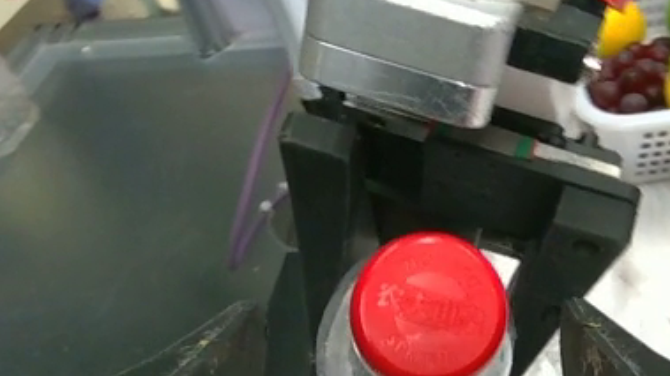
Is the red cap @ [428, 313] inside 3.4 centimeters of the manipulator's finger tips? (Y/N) Y
